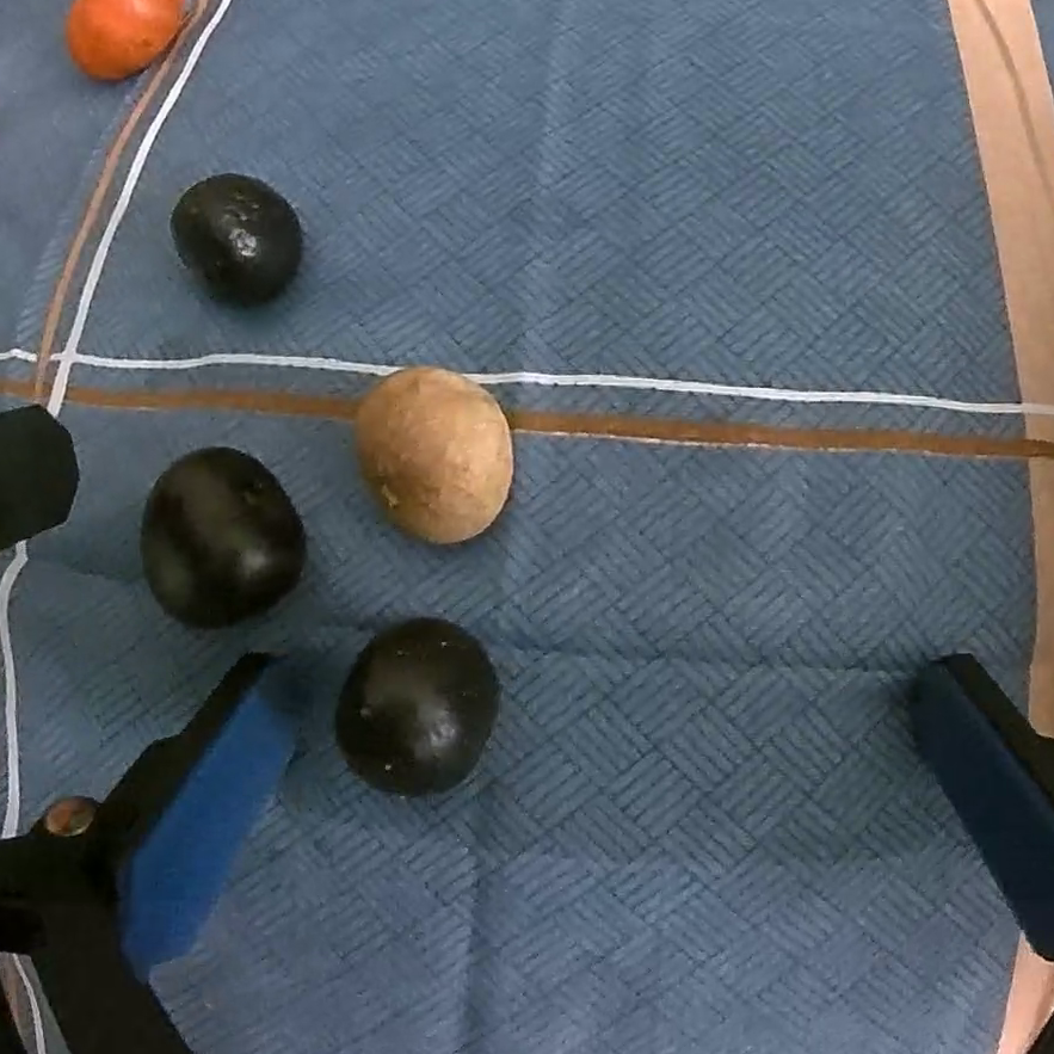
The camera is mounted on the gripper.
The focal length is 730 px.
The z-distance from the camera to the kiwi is 0.099 metres.
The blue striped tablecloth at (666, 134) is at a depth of 0.134 metres.
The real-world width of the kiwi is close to 0.023 metres.
